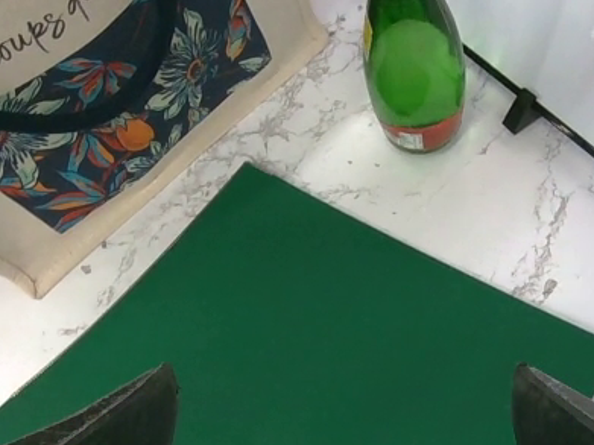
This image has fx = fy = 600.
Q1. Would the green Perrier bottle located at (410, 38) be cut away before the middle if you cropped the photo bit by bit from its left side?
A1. no

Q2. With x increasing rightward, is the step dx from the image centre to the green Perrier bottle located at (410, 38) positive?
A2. yes

